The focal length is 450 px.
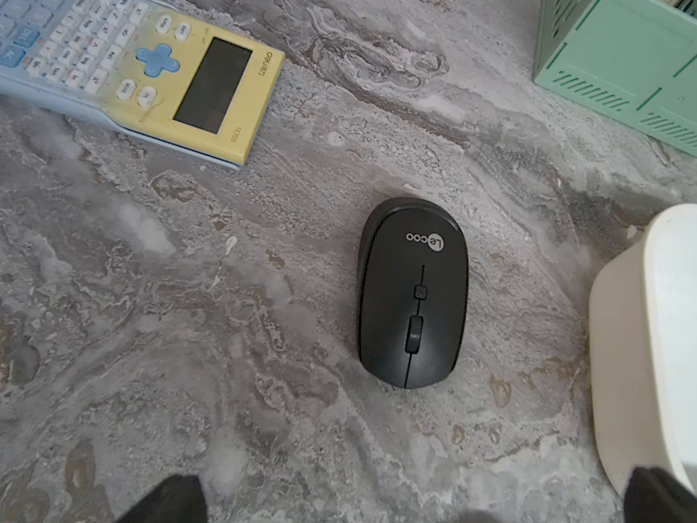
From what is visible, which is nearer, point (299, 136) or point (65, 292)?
point (65, 292)

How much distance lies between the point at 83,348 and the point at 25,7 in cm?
16.8

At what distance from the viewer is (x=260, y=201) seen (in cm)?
25.4

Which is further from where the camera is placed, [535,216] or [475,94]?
[475,94]

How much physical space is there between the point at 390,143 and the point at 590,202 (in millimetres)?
147

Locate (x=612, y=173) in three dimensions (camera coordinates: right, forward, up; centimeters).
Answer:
(19.7, 30.6, 6.1)

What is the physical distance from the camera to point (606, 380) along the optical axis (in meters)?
0.23

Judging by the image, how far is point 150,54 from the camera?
25.2cm

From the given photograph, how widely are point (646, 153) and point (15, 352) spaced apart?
0.40 meters

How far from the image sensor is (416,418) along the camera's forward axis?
229 mm

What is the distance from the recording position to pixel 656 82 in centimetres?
28.2

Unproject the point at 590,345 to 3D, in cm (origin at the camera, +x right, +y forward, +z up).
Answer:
(14.6, 25.4, -4.7)

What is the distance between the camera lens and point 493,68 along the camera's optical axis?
31.9 cm

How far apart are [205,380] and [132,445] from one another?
35mm

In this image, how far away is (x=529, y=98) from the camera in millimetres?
315

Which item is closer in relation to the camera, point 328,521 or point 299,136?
point 328,521

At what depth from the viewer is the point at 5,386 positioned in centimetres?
20.9

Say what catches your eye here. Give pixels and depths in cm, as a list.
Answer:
- green file holder (688, 86): 27.5 cm
